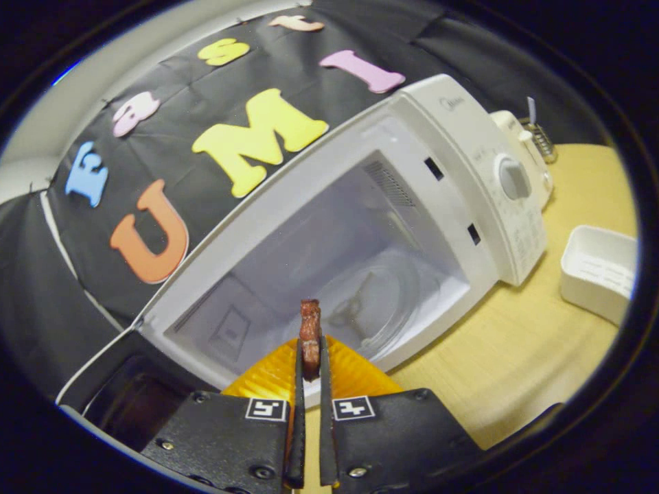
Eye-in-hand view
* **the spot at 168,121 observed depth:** 19 inches.
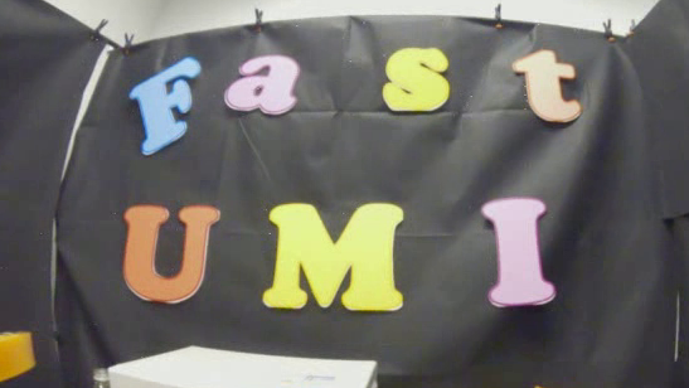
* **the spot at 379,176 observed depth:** 42 inches.
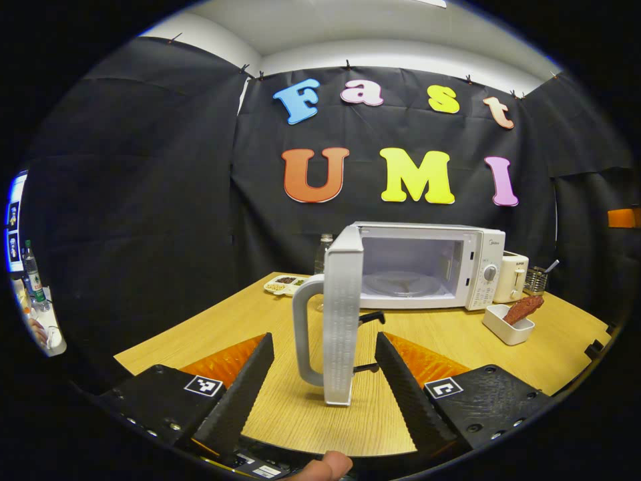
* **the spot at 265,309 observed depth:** 20 inches.
